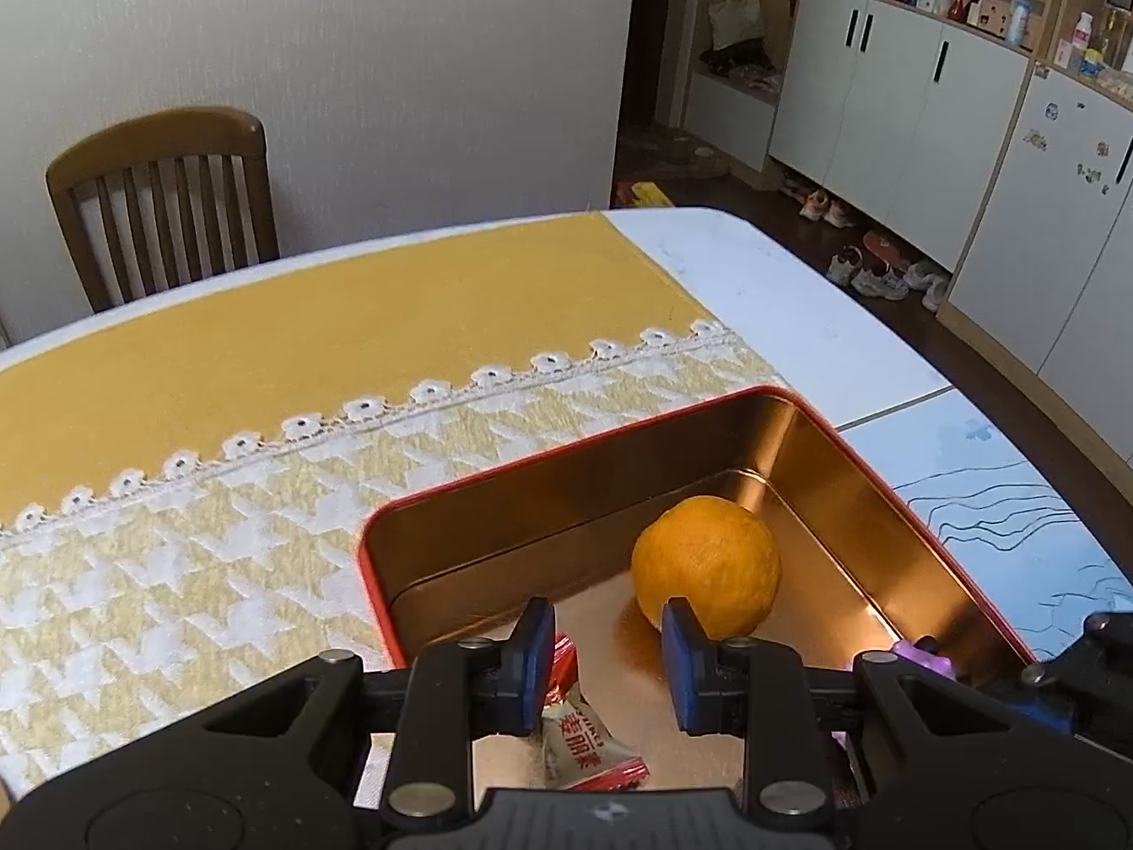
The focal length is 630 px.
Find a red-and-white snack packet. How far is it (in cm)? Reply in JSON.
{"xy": [584, 758], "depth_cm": 18.7}
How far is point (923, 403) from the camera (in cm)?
37.4
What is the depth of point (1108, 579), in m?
0.286
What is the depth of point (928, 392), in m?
0.382
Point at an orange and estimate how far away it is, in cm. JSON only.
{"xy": [706, 553], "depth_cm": 20.5}
